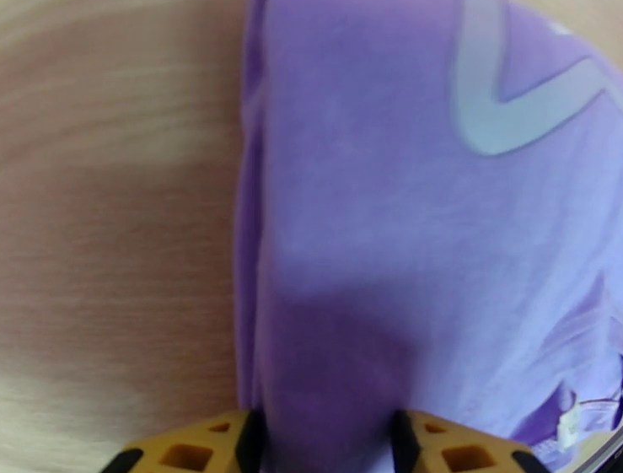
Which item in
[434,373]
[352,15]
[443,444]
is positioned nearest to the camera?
[443,444]

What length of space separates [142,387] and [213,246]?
4.8cm

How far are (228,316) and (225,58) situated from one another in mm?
71

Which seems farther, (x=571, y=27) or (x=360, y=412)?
(x=571, y=27)

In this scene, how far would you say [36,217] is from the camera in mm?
76

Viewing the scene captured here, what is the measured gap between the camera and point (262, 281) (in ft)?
0.30

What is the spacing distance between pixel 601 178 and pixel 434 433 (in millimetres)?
141

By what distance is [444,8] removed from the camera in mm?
96

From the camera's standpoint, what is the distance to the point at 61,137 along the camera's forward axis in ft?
0.25

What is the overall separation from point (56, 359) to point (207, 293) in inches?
2.22

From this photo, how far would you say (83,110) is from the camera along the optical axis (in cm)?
7.7

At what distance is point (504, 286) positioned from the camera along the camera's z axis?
0.11 meters

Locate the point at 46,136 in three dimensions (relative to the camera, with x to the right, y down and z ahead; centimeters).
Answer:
(-7.5, -2.9, 7.4)

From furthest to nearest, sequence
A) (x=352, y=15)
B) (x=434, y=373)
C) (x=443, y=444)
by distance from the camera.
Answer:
(x=434, y=373) → (x=352, y=15) → (x=443, y=444)

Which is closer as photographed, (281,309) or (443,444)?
(443,444)

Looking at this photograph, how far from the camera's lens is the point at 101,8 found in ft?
0.24

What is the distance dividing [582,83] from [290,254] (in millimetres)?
156

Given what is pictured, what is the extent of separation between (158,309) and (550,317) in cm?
14.8

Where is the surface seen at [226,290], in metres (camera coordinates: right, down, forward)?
(-0.023, 0.014, 0.092)

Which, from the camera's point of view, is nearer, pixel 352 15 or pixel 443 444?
pixel 443 444

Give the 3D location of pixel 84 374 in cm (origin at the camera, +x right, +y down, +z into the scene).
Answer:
(-6.9, 4.1, 8.3)

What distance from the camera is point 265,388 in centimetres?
9.3

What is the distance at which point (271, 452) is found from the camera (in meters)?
0.09
